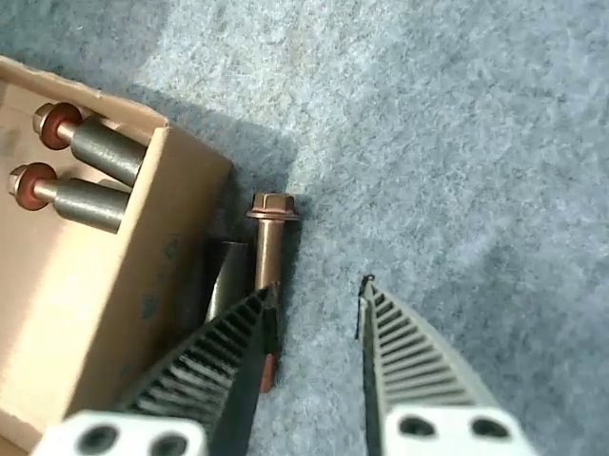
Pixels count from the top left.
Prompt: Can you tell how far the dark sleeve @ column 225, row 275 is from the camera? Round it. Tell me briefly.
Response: 6 inches.

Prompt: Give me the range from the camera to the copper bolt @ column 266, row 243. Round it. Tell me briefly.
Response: Roughly 6 inches from the viewpoint.

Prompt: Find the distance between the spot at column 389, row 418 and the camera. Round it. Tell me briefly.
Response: Its depth is about 3 inches.

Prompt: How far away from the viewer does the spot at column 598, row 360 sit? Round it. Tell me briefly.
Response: The spot at column 598, row 360 sits about 6 inches away.

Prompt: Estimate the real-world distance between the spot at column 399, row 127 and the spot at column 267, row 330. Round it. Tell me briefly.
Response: Roughly 4 inches.

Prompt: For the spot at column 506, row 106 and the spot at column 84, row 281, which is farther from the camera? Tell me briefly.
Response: It's the spot at column 84, row 281.

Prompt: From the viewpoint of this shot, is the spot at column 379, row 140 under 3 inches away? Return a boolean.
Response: False

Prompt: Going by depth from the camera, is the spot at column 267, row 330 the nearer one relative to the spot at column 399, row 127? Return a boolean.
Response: True

